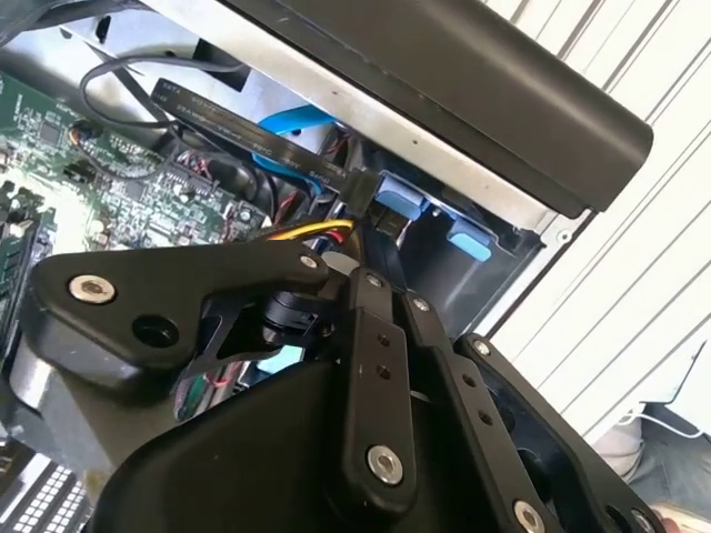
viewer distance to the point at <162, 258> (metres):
0.085
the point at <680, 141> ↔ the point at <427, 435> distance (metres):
0.337
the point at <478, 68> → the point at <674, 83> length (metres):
0.253
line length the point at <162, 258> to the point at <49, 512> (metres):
0.513
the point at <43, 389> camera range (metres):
0.065
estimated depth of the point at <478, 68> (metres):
0.127
